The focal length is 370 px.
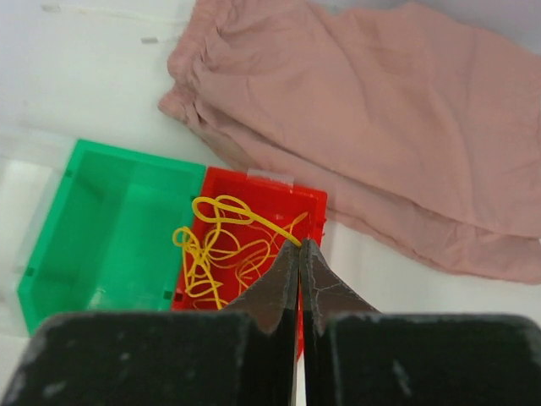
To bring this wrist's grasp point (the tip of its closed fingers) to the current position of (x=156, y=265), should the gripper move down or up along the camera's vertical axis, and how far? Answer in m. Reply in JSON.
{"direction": "down", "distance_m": 0.049}

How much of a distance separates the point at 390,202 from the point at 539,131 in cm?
25.8

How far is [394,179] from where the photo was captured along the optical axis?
1.420 feet

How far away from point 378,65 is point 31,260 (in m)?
0.437

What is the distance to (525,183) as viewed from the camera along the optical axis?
0.452m

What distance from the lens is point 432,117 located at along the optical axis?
1.489 feet

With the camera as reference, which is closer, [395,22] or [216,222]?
[216,222]

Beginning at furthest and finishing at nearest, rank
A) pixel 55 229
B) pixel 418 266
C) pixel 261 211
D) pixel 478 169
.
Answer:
pixel 478 169
pixel 418 266
pixel 261 211
pixel 55 229

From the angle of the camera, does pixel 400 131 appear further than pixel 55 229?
Yes

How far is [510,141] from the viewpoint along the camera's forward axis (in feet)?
1.544

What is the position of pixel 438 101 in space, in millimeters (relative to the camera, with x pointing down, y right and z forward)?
(-130, 215, 450)

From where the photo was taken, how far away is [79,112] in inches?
17.49

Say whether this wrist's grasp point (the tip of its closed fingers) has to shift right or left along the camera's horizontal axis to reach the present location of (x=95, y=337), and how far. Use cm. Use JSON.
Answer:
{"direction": "left", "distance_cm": 2.8}

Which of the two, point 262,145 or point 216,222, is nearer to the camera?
point 216,222

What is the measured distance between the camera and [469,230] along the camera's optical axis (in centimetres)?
42.5

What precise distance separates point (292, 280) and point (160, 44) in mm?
465

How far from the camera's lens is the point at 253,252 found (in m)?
0.382

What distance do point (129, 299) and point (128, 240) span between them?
0.203 feet

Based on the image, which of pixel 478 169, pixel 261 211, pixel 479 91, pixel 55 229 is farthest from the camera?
pixel 479 91

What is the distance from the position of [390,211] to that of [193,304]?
24.3 centimetres

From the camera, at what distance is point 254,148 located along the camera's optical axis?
16.36 inches

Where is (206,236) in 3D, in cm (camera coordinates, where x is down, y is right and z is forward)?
(3.1, -5.8, 34.7)

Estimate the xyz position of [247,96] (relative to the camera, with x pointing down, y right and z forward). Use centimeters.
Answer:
(-12.2, -2.5, 42.0)

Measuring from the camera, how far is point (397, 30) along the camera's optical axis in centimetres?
46.9

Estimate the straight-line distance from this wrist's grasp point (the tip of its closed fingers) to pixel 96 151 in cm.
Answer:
27.1

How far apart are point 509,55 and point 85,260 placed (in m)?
0.614

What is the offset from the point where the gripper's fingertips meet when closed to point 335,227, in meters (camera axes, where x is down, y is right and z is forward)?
(0.012, 0.065, 0.280)
